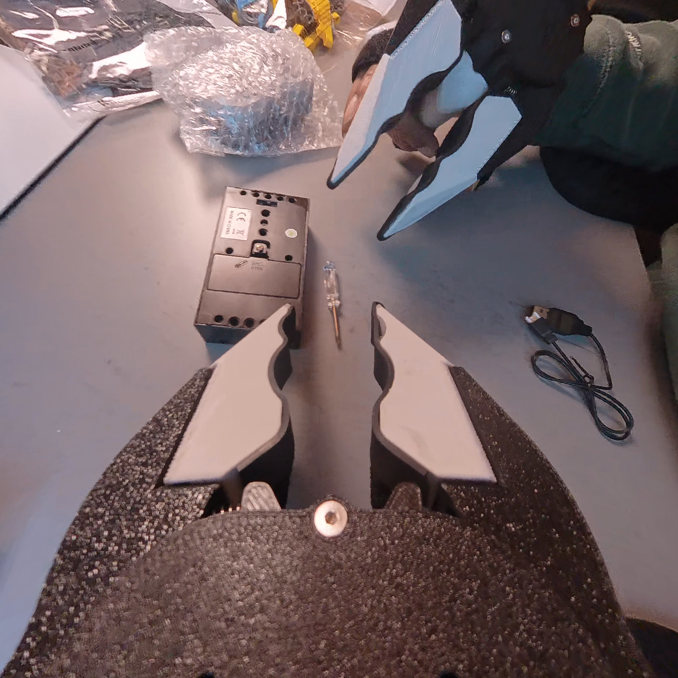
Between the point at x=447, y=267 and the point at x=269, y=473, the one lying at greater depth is the point at x=447, y=267.
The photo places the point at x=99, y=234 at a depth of 18.5 centimeters.
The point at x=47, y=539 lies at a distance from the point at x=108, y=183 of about 21.5 centimeters.
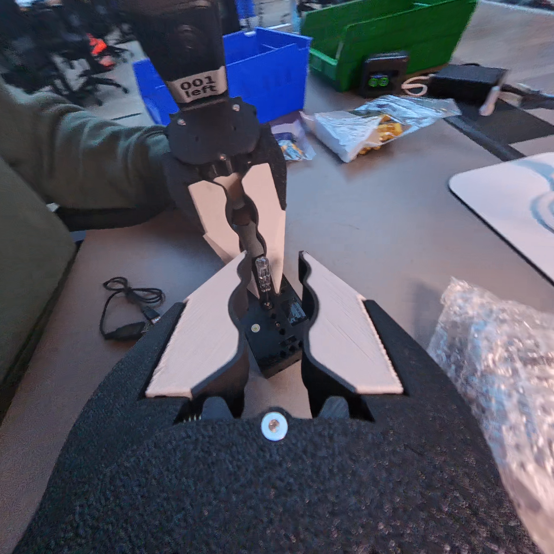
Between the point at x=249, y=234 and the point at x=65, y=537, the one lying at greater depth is the point at x=249, y=234.
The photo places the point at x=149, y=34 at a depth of 11.5 centimeters.
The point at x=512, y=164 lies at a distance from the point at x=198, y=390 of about 43.4 centimeters.
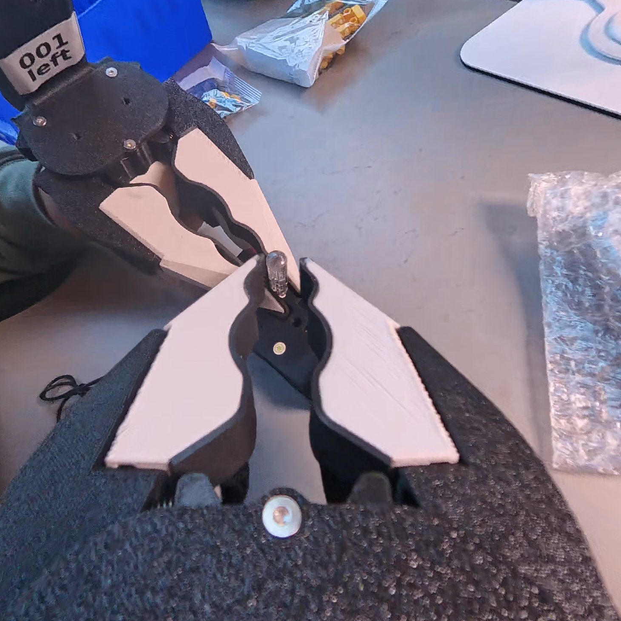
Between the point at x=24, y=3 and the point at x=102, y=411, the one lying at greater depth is the point at x=24, y=3.
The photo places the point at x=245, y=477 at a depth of 18.8 centimeters.
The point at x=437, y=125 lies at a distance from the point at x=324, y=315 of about 24.5 centimeters.
